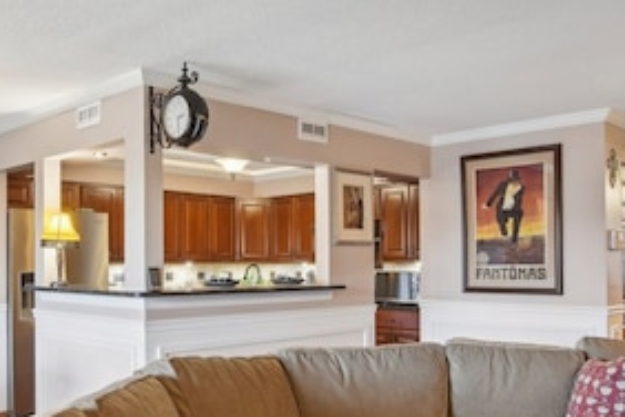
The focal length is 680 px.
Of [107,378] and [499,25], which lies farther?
[107,378]

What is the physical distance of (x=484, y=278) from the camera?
5625 millimetres

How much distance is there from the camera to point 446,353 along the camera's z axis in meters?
3.31

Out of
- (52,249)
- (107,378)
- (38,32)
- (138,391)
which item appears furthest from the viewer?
(52,249)

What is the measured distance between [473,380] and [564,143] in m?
2.64

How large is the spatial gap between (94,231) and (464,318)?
312 cm

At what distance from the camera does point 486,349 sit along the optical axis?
331 centimetres

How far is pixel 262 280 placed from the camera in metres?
7.45

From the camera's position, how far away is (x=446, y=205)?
5914mm

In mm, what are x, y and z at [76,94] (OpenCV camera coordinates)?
(-1513, -721, 4283)

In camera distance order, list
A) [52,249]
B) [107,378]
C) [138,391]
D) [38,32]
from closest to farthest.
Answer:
[138,391]
[38,32]
[107,378]
[52,249]

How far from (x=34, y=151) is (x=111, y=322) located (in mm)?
1573

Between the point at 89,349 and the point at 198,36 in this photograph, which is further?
the point at 89,349

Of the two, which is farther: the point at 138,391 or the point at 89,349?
the point at 89,349

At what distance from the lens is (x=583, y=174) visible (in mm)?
5093

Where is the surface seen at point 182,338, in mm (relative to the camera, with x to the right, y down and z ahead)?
(-758, 756, 3861)

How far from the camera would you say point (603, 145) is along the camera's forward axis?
5000 millimetres

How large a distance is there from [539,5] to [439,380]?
1702 mm

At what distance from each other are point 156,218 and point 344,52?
1399 millimetres

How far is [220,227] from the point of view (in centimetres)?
743

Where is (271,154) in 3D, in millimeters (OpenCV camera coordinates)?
(-283, -352, 4520)

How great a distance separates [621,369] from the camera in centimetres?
291

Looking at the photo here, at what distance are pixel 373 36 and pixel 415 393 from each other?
169 centimetres
